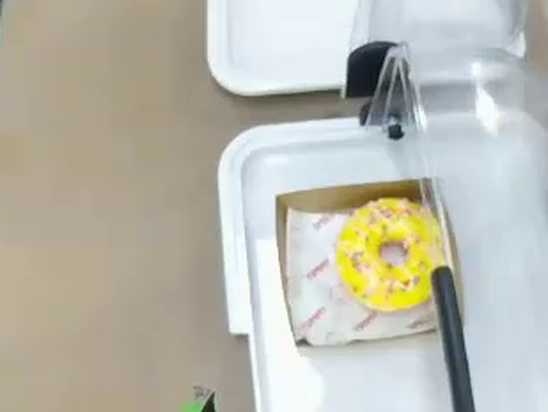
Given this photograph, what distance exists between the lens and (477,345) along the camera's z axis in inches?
20.05

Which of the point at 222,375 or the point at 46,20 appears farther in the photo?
the point at 46,20

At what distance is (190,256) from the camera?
1.832 feet

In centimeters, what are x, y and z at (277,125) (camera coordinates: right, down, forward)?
(0.2, -7.1, 56.1)

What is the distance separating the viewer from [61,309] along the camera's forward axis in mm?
551

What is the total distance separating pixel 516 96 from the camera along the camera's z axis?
0.562 meters

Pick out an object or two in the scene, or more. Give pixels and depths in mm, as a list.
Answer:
- yellow donut [392,249]: 529 mm

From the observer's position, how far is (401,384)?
50.1 centimetres

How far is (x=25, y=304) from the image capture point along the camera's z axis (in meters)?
0.555

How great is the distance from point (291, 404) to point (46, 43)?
1.450ft

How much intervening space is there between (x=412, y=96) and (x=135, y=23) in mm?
300

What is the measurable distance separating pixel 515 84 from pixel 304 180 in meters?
0.219

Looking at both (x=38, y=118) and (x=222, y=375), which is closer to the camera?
(x=222, y=375)

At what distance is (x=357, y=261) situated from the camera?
1.677 ft

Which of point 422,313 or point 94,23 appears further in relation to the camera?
point 94,23

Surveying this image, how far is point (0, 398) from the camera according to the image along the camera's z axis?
0.528 m

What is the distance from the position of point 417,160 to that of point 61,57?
1.236 feet

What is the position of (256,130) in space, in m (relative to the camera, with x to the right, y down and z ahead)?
(-0.016, -0.066, 0.562)
